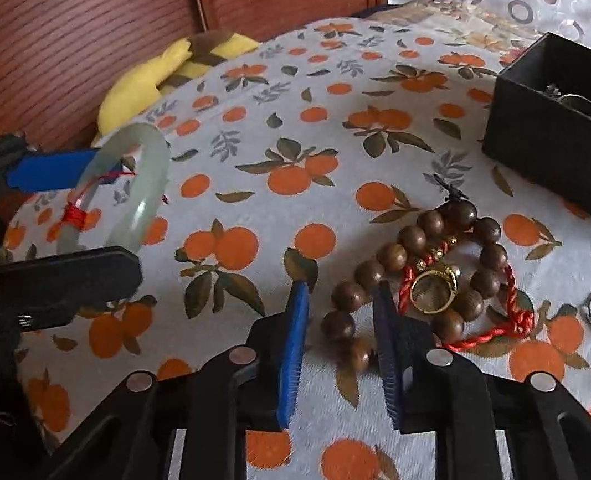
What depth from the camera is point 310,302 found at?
0.498ft

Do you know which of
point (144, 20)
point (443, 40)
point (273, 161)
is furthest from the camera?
point (144, 20)

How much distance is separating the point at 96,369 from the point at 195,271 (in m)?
0.079

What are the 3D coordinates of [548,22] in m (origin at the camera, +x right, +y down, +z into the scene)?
(1.363, -1.185, 1.194)

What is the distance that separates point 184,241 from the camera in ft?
0.614

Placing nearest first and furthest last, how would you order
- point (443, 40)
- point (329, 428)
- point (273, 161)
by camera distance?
point (329, 428), point (273, 161), point (443, 40)

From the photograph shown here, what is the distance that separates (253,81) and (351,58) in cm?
9.6

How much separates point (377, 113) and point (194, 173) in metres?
0.135

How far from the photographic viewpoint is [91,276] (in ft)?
0.279

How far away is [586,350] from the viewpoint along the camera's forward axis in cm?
10.5

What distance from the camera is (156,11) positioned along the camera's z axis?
2.090ft

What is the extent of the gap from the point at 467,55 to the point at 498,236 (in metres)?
0.235

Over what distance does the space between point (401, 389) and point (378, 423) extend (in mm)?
53

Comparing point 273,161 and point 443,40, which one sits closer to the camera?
point 273,161

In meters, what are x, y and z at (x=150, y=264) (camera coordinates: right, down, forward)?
(-0.083, 0.015, 0.182)

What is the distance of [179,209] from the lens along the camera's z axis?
0.668 feet

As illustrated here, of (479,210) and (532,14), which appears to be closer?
(479,210)

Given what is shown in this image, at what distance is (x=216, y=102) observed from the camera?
0.279 meters

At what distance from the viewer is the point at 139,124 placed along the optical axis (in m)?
0.121

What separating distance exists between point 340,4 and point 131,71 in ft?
2.853

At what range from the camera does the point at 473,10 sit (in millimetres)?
958

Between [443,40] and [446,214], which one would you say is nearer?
[446,214]

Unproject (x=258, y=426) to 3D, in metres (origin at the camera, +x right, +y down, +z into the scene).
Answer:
(-0.010, 0.043, 0.071)
